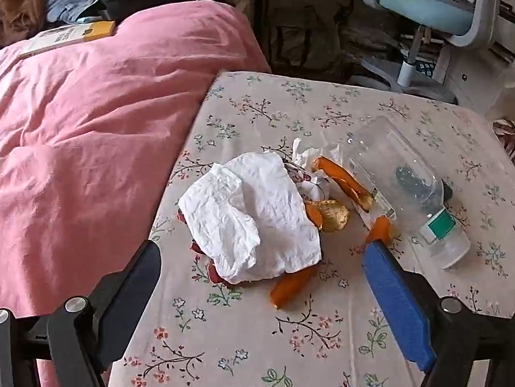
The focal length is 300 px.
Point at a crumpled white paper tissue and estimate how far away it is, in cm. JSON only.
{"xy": [250, 217], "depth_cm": 20.9}
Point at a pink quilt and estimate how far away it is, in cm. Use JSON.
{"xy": [36, 159], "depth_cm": 23.9}
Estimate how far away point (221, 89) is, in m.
0.42
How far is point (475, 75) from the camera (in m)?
0.85
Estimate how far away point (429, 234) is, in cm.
23.9
